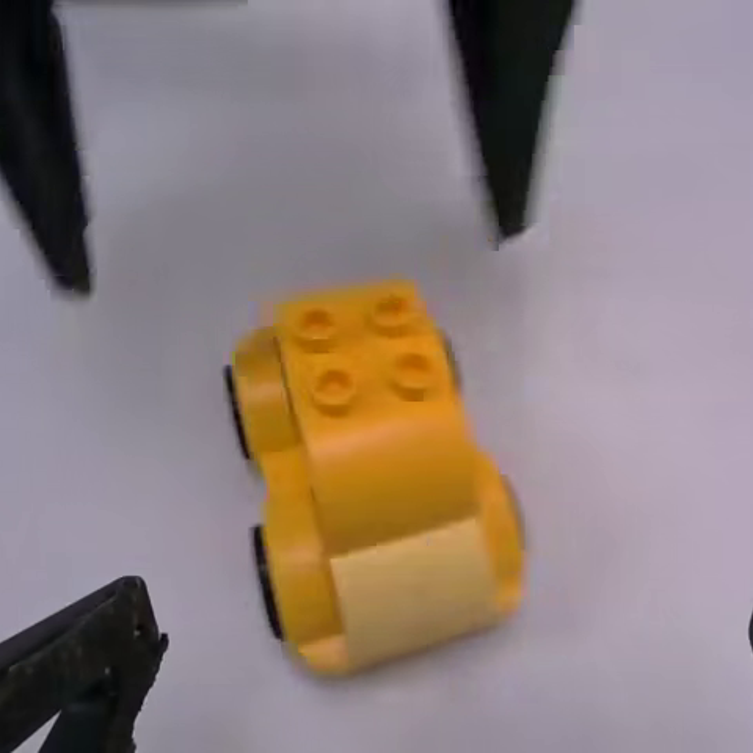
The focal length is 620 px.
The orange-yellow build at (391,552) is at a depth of 0.12 metres.
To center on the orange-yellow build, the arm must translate left.
